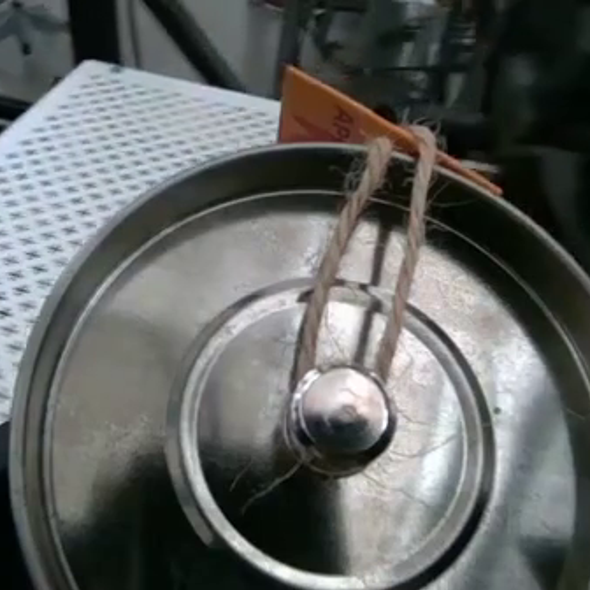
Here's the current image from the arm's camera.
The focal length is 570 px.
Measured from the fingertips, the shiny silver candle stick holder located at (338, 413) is 39 mm away.
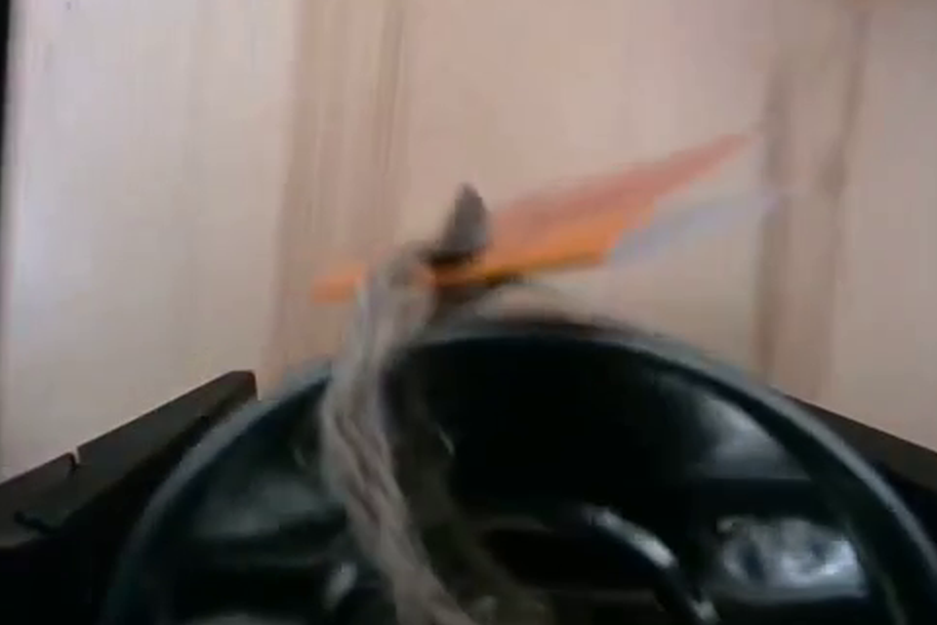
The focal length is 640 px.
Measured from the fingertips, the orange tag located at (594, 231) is 47 mm away.
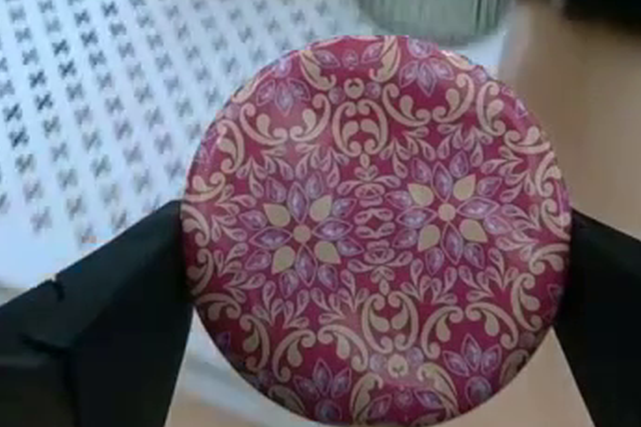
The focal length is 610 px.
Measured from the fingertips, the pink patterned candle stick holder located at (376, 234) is 17 mm away.
